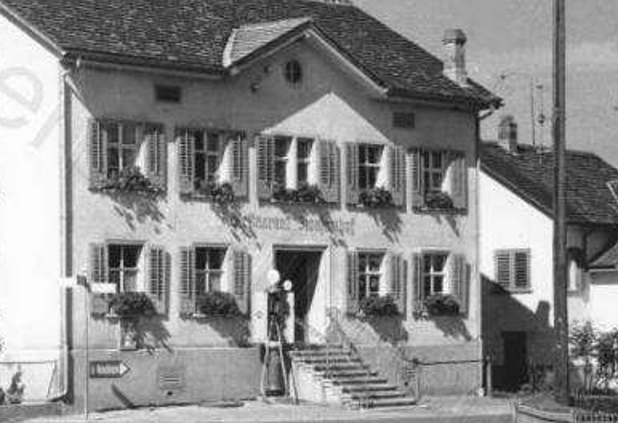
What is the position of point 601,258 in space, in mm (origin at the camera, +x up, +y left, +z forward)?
(-1433, -8849, 50636)

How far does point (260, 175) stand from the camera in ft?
126

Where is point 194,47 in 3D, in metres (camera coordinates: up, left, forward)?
(3.71, 2.59, 37.87)

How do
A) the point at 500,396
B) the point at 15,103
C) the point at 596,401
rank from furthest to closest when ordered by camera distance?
the point at 500,396 → the point at 15,103 → the point at 596,401

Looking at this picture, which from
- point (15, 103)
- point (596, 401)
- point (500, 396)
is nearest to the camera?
point (596, 401)

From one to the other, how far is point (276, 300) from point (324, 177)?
10.8 feet

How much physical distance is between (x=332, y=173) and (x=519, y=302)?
12271 millimetres

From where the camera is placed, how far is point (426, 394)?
41.0 meters

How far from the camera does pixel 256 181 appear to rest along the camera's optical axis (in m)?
38.3

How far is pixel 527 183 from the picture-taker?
52.6 meters

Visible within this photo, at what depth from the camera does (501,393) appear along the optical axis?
143 ft

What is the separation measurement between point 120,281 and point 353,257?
664 centimetres

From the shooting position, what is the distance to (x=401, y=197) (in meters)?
41.3

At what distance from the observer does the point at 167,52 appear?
36.8 m

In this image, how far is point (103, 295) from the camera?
34998mm

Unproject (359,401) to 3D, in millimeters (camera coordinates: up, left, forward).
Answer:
(-4178, -1112, 36644)

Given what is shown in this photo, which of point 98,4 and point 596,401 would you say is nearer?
point 596,401

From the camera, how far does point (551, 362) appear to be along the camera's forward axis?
4791 centimetres

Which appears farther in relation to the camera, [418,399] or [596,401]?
[418,399]

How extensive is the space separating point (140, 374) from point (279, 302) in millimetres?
4616

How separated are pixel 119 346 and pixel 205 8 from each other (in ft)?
32.1

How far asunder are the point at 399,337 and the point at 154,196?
25.9 ft
